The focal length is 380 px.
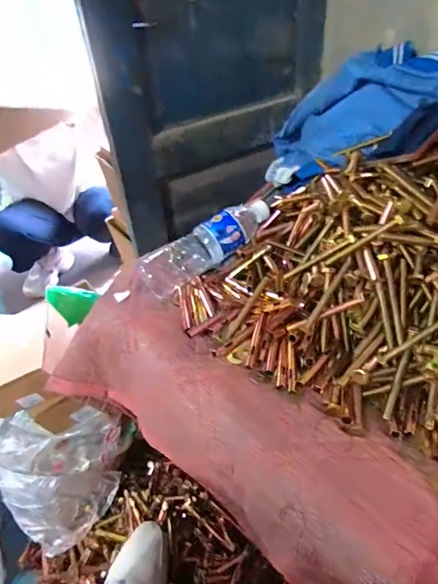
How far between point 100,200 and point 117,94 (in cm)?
52.4

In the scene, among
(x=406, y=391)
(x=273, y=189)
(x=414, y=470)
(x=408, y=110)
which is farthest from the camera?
(x=273, y=189)

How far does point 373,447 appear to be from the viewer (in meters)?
0.380

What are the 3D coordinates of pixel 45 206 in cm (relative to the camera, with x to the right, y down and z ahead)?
(-53.3, -26.2, 116.6)

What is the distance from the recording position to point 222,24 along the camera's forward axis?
2.228 ft

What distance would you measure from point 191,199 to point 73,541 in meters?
0.709

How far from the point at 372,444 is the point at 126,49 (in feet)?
2.156

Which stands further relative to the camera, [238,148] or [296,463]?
[238,148]

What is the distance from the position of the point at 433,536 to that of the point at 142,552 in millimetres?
390

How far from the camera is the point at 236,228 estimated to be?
1.864ft

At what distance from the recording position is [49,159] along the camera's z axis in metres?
1.068

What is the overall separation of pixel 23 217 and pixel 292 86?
81.9cm

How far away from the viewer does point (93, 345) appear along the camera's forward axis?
1.860 ft

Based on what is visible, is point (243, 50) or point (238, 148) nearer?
point (243, 50)

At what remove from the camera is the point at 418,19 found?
0.595 m

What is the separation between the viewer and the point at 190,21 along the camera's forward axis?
645mm

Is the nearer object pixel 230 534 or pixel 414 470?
pixel 414 470

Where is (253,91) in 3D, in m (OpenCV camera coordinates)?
(0.072, -0.415, 0.783)

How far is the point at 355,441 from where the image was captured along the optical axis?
38.7cm

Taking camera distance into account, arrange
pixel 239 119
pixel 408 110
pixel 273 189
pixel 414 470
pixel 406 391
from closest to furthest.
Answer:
pixel 414 470
pixel 406 391
pixel 408 110
pixel 273 189
pixel 239 119

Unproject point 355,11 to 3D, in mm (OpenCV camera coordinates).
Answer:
(236, -482, 652)

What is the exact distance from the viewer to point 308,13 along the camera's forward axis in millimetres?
735
